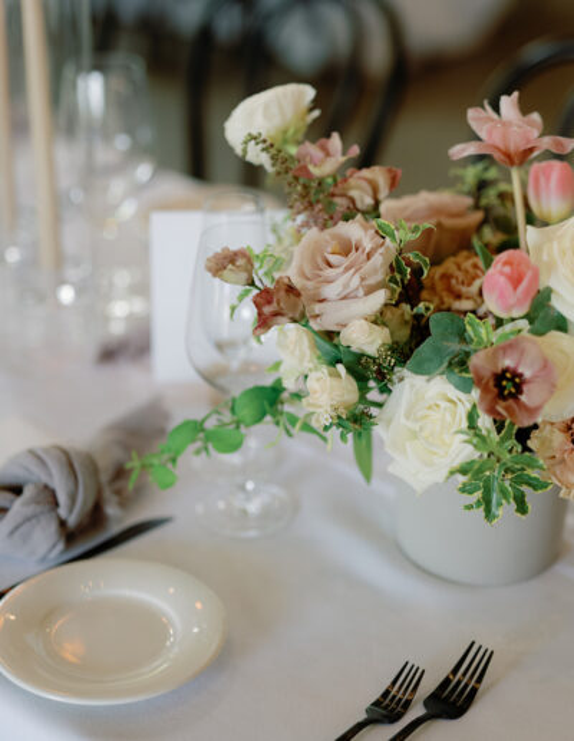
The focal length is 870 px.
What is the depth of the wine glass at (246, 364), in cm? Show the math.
Opposite edges: (226, 192), (246, 536)
Real size ~ 36.4 cm
Size in the image = sqrt((246 - 226)**2 + (536 - 192)**2) = 345 px
Depth = focal length * real size / size in the image = 870 * 36.4 / 345 = 91.8 cm
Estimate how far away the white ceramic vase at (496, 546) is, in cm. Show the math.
Opposite edges: (394, 528), (562, 541)
Real size ~ 15.9 cm
Size in the image = sqrt((562 - 394)**2 + (541 - 528)**2) = 169 px
Depth = focal length * real size / size in the image = 870 * 15.9 / 169 = 81.9 cm
